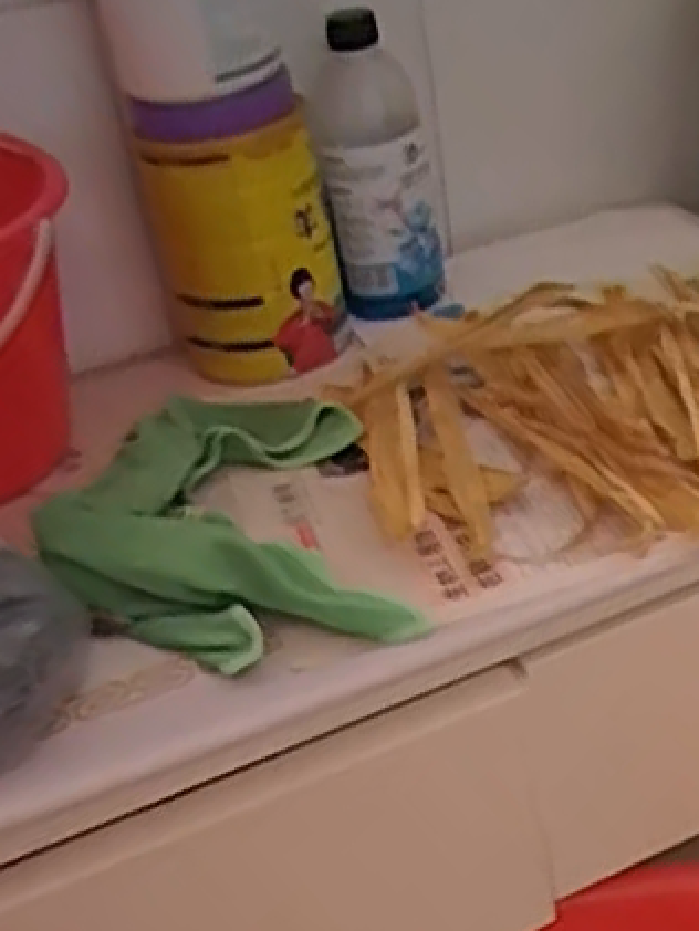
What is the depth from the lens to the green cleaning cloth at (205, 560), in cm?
59.7
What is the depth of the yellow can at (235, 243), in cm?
73.3
